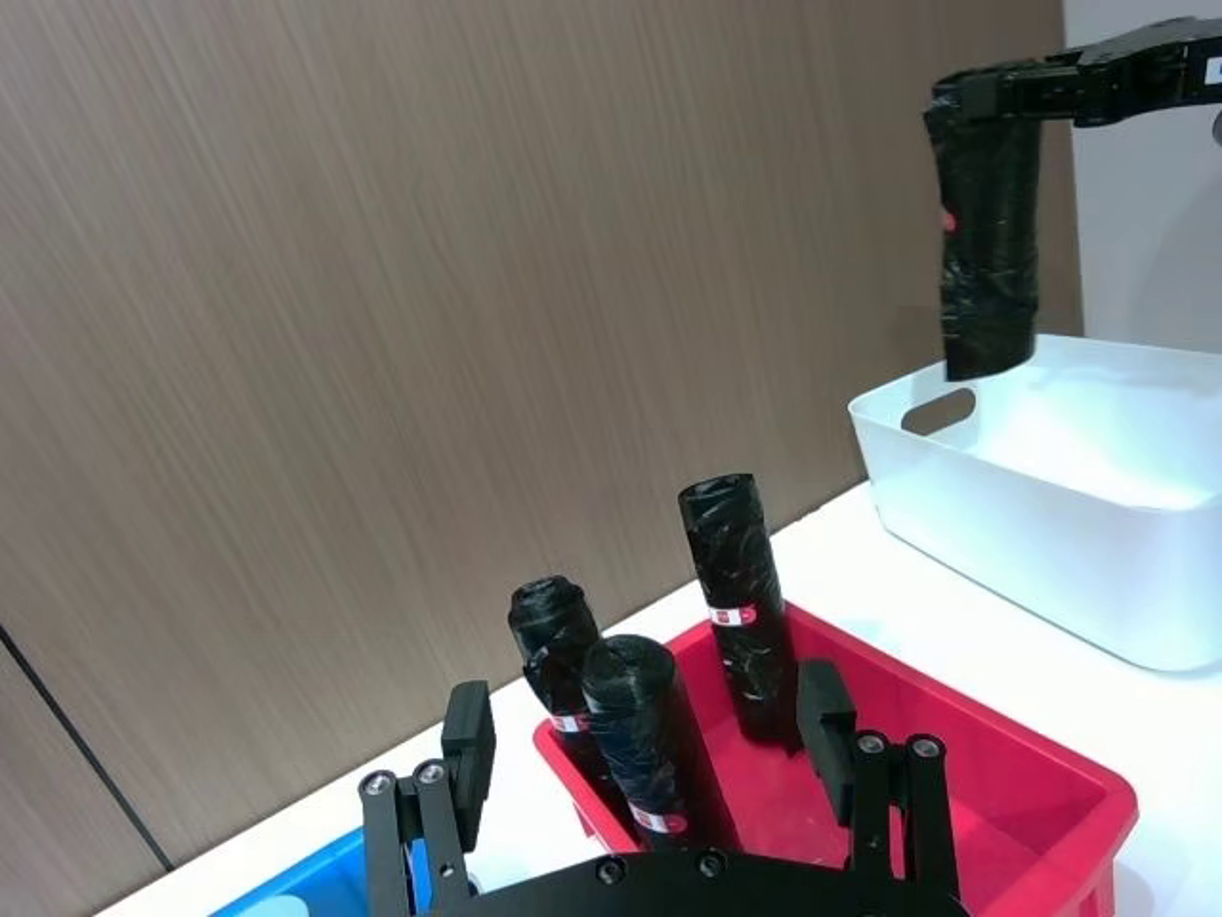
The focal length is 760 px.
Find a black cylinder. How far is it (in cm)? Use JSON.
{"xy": [642, 721], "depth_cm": 29.6}
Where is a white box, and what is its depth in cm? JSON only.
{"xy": [1072, 495], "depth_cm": 41.1}
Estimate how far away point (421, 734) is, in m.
0.584
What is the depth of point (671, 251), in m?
0.604
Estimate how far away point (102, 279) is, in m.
0.441
